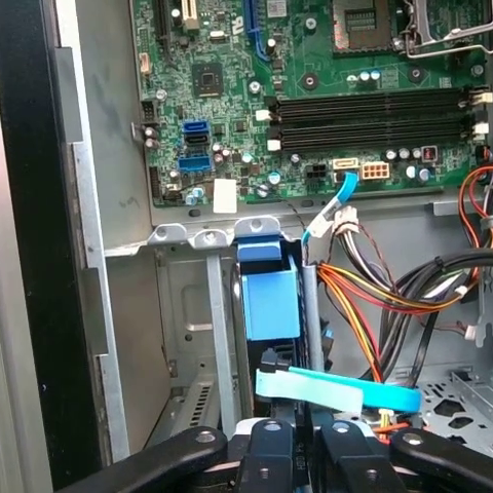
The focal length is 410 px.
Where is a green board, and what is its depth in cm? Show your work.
Position in the image: (303, 48)
Endpoints: (145, 103), (482, 84)
Size in the image = sqrt((482 - 145)^2 + (103 - 84)^2) = 338 px
Physical size: about 23.7 cm
Distance from the camera = focal length * physical size / size in the image = 410 * 23.7 / 338 = 28.7 cm
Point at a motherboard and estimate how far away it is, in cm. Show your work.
Position in the image: (273, 98)
Endpoints: (140, 104), (484, 83)
Size in the image = sqrt((484 - 140)^2 + (104 - 83)^2) = 345 px
Physical size: about 24.2 cm
Distance from the camera = focal length * physical size / size in the image = 410 * 24.2 / 345 = 28.8 cm
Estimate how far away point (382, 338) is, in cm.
25.8
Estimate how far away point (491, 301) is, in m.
0.258
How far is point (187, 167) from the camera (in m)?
0.287
